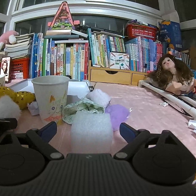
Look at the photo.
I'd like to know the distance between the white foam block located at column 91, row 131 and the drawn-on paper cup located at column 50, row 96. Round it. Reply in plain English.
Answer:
Around 10cm, point to point.
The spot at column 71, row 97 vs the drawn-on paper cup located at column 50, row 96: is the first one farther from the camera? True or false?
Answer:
true
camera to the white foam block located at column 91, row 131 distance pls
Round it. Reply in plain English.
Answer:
About 12cm.
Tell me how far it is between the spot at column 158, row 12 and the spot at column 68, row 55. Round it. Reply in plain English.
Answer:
They're about 84cm apart.
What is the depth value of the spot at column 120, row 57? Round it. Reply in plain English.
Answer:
Roughly 62cm from the viewpoint.
